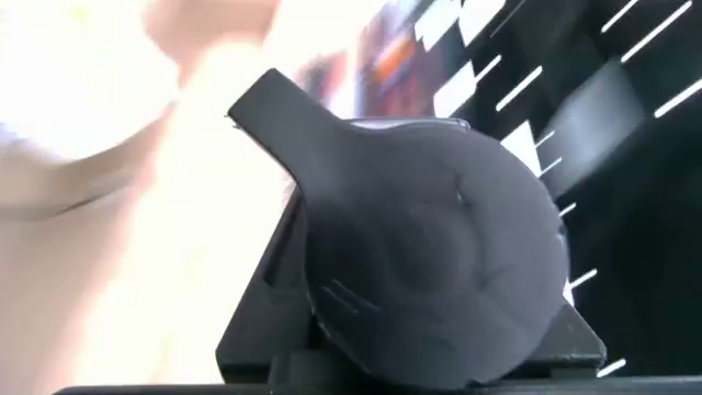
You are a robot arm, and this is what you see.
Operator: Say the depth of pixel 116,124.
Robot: 47.8cm
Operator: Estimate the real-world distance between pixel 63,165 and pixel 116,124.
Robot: 12.7cm
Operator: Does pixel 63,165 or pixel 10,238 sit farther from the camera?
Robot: Pixel 63,165
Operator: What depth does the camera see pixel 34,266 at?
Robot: 47.5cm
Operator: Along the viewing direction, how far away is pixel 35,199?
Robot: 47.5cm
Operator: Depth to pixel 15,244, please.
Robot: 45.2cm
